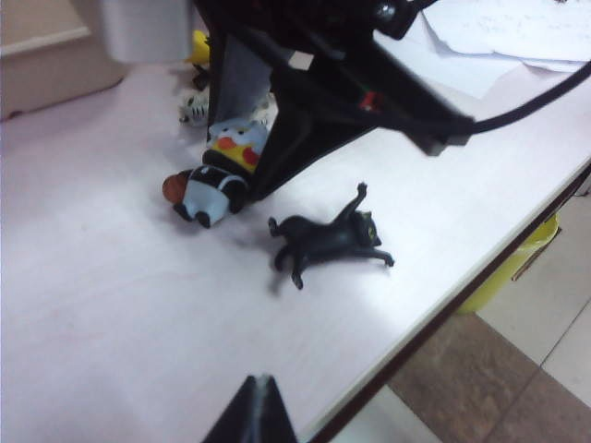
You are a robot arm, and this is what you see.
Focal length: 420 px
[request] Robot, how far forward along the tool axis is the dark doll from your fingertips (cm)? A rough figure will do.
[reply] 11
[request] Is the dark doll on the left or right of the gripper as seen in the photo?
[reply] right
